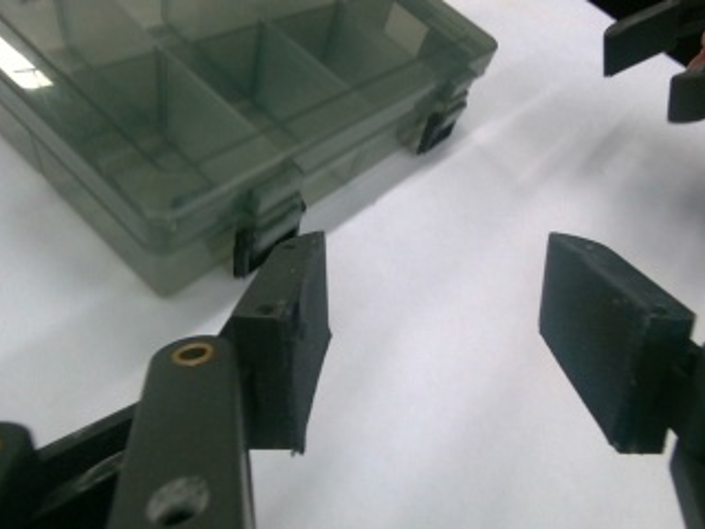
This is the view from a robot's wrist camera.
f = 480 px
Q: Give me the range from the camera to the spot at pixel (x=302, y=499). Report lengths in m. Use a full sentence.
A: The z-distance from the camera to the spot at pixel (x=302, y=499) is 0.142 m.
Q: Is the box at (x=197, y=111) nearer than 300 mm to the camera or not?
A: Yes
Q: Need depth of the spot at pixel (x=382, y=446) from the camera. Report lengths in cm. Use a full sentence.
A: The spot at pixel (x=382, y=446) sits 15.7 cm from the camera.
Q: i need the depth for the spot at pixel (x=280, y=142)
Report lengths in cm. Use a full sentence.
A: The spot at pixel (x=280, y=142) appears at a camera distance of 16.0 cm.
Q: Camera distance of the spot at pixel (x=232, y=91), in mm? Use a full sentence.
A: The camera sees the spot at pixel (x=232, y=91) at a depth of 216 mm.
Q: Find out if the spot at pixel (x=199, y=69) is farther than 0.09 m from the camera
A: Yes
